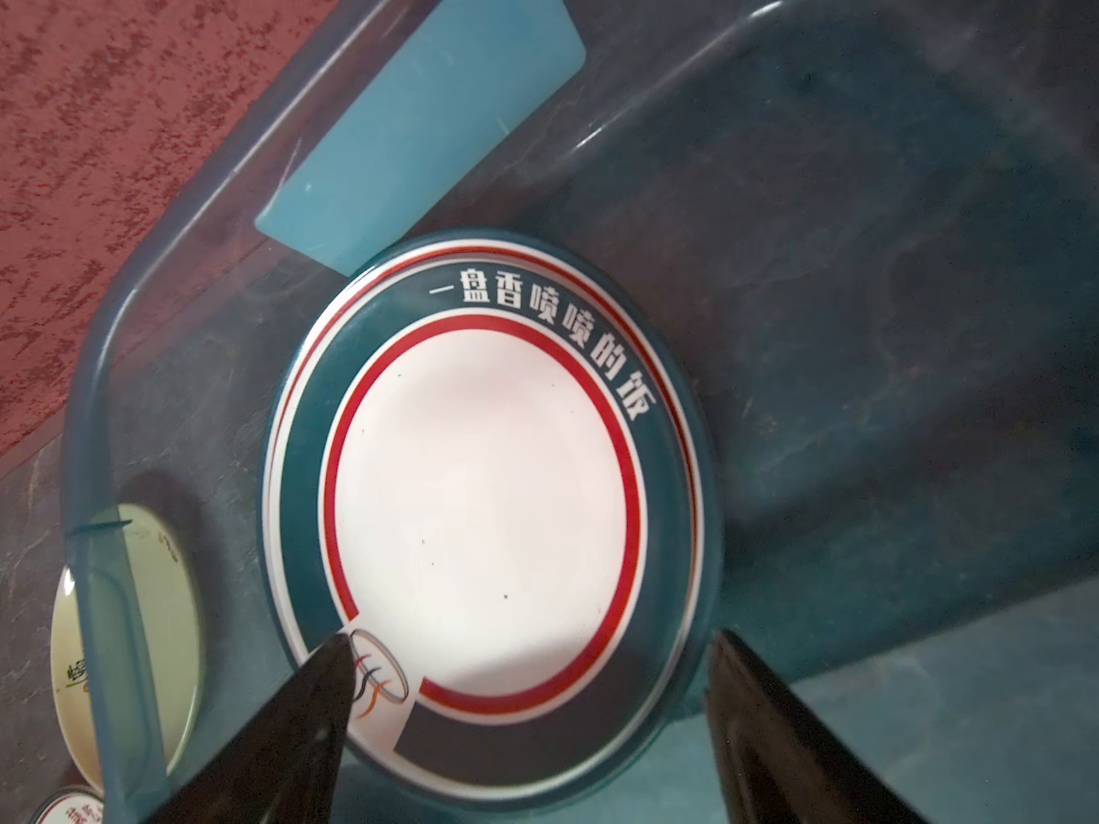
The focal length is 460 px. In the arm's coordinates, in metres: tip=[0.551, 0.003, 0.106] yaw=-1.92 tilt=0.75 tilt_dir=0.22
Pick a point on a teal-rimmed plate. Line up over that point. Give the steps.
Teal-rimmed plate: pixel (485, 500)
Spot straight below the gripper: (610, 589)
Error right in the picture ~ -0.051 m
Error up in the picture ~ 0.027 m
Picture right, in the arm's axes = (cos(yaw), sin(yaw)) = (cos(-1.92), sin(-1.92)) = (-0.342, -0.940)
Picture up, in the arm's axes = (-sin(yaw), cos(yaw)) = (0.940, -0.342)
Move = error right * picture right + error up * picture up = -0.051 * (-0.342, -0.940) + 0.027 * (0.940, -0.342) = (0.043, 0.039) m
Goal = tip + move = (0.551, 0.003) + (0.043, 0.039) = (0.594, 0.042) m
Distance to move = sqrt(0.043**2 + 0.039**2) = 0.058 m
Already lined up (within 0.02 m)? 0.058 >= 0.02, so no
